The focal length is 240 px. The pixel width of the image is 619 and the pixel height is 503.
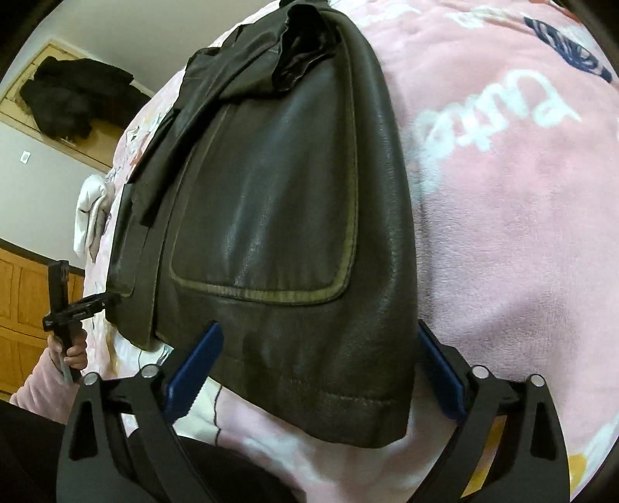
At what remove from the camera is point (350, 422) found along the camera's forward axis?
91 millimetres

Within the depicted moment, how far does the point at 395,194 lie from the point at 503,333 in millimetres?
85

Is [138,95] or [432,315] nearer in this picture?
[432,315]

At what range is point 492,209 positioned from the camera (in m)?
0.097

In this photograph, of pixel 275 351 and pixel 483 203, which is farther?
pixel 275 351

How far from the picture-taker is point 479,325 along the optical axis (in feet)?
0.294

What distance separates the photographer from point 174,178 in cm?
26.7

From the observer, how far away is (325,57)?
0.168 meters

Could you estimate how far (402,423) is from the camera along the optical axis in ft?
0.276

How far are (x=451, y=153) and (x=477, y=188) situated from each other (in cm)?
2.7

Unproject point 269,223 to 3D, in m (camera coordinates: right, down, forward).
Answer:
(-0.026, -0.022, 0.146)

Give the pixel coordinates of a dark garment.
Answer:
(77, 101)

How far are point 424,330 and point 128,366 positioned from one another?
1.389 feet

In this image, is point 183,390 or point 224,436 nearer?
point 183,390

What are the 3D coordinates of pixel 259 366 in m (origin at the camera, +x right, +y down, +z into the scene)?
(-0.033, 0.067, 0.135)

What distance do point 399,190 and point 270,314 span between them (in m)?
0.094

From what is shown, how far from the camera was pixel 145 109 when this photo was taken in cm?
82.6

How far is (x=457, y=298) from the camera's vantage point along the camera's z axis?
9.9 cm
